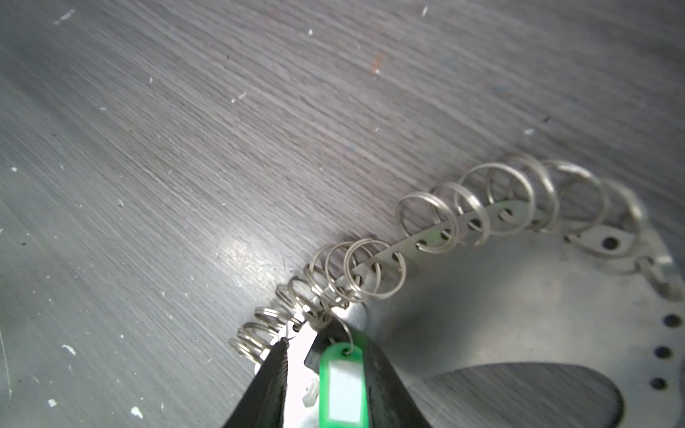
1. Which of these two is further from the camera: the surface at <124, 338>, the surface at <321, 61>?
The surface at <124, 338>
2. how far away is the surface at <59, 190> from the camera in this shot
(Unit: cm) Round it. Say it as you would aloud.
Seventeen centimetres
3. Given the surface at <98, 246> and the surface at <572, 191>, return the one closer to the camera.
The surface at <572, 191>
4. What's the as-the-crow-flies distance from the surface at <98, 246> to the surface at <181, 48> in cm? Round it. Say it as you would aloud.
Thirteen centimetres
